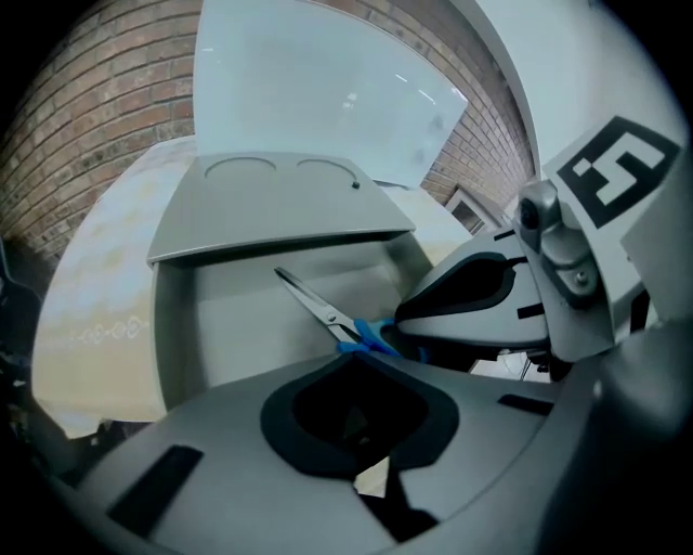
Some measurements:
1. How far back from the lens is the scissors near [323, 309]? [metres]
Around 0.134 m
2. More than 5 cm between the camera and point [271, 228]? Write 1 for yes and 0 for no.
1
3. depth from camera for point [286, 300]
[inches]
Around 5.2 in
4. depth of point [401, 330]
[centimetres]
Around 12.3 cm
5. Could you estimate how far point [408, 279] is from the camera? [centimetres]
Around 18.7 cm
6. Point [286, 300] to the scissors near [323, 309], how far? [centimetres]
Around 3.2 cm
